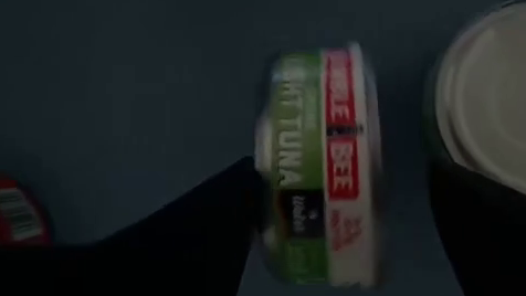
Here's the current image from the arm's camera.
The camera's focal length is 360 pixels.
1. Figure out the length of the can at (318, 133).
That's around 6.1 cm.
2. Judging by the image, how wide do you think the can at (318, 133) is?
Maybe 3.2 cm.
